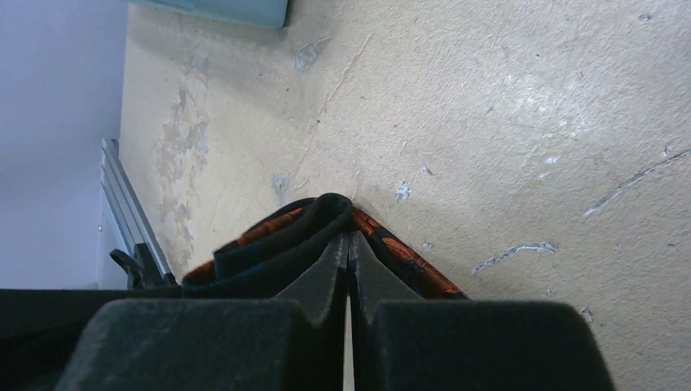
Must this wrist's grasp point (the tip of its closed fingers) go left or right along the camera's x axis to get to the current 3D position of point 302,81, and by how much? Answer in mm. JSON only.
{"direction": "left", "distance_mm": 23}

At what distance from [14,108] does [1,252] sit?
0.224 m

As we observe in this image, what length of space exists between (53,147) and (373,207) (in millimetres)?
518

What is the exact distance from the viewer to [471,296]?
0.121m

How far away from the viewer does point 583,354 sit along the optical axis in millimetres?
31

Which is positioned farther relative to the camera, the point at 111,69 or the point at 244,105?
the point at 111,69

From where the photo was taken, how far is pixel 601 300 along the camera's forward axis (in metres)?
0.094

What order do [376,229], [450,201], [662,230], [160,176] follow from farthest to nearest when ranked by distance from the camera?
1. [160,176]
2. [376,229]
3. [450,201]
4. [662,230]

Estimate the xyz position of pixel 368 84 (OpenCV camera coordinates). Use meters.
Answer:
(0.007, -0.049, 0.146)

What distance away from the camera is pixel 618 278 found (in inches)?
3.58

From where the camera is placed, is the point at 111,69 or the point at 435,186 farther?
the point at 111,69

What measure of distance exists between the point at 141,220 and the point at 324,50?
34.4 centimetres

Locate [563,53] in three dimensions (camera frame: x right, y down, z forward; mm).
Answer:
(58, -40, 96)

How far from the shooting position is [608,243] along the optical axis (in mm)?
92

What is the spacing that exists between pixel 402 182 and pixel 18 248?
2.081ft

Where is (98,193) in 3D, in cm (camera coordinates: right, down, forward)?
(-38.4, -1.2, 53.0)

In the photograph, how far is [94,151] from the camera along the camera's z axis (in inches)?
19.40

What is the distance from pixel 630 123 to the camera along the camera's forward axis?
0.087 metres

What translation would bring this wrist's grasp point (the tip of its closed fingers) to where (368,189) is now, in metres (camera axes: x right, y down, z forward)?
(0.009, -0.020, 0.002)

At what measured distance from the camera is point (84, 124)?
0.466 metres

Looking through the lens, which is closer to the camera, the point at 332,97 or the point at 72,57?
the point at 332,97

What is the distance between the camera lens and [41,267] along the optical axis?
0.546m

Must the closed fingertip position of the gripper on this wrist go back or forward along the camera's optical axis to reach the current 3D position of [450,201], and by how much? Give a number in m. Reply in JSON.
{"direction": "back", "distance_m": 0.026}

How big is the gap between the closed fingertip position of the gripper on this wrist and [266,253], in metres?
0.041

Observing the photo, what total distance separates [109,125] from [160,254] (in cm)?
23.8

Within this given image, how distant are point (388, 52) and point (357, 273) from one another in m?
0.089

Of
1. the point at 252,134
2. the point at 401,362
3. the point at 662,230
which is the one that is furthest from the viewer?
the point at 252,134
